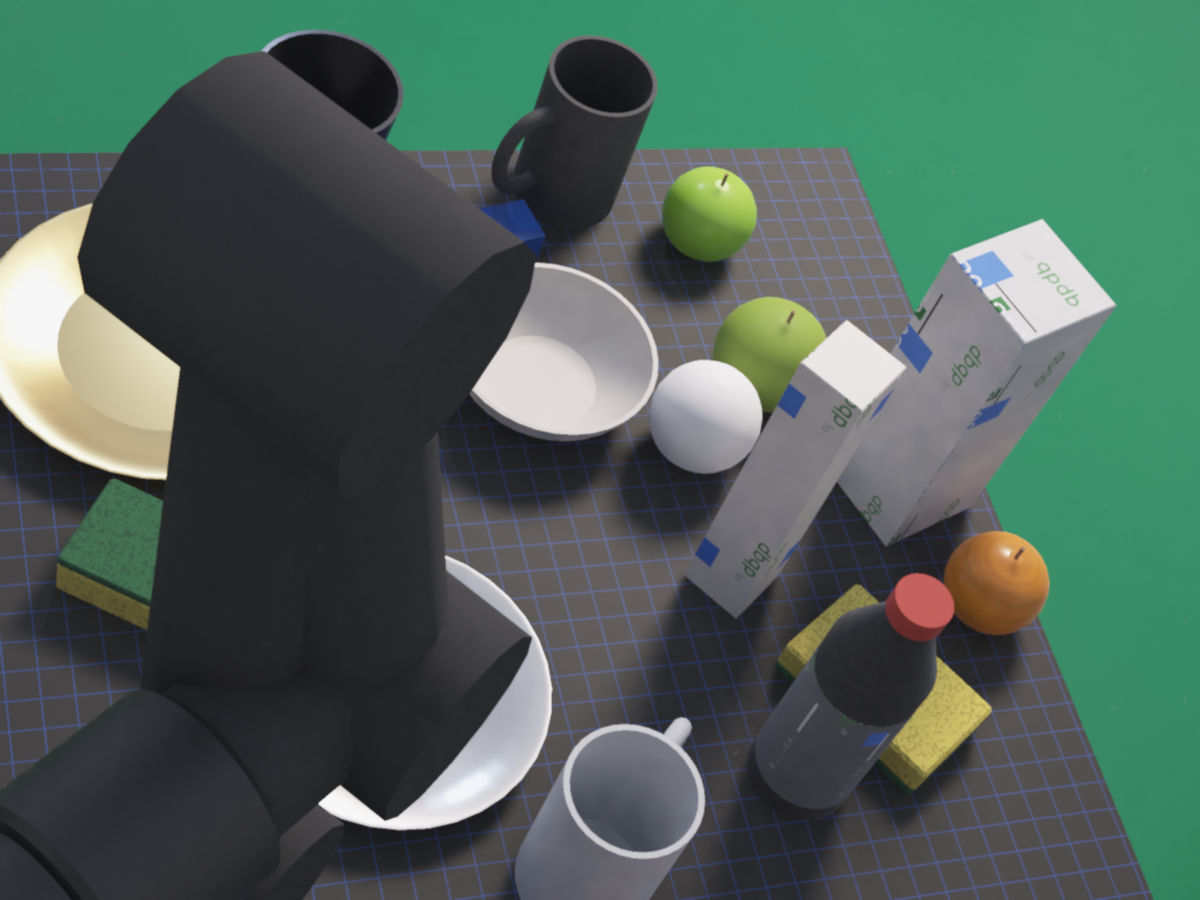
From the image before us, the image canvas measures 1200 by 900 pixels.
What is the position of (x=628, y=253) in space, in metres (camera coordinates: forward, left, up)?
(1.306, -0.018, 0.126)

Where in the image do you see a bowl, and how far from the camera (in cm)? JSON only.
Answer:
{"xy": [570, 360], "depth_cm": 123.7}

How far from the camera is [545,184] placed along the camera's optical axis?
1279mm

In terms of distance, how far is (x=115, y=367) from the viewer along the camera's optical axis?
3.767 ft

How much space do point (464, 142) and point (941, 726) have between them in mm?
1265

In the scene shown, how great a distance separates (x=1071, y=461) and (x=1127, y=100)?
61.7cm

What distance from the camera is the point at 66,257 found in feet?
3.851

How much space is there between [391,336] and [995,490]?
1.743m

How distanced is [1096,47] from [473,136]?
2.911ft

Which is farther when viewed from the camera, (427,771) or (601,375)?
(601,375)

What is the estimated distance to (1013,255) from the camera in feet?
3.610

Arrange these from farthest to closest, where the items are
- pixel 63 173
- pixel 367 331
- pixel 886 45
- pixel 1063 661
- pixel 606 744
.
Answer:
pixel 886 45, pixel 1063 661, pixel 63 173, pixel 606 744, pixel 367 331

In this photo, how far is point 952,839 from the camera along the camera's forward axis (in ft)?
3.661

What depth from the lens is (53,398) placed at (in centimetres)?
111.8

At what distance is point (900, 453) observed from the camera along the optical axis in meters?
1.180

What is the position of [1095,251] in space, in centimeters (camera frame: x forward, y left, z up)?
(240.4, -58.6, 23.5)

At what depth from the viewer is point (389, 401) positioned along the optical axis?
0.488 m

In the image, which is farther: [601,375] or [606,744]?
[601,375]

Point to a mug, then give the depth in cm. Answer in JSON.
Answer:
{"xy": [622, 809], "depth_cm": 104.4}
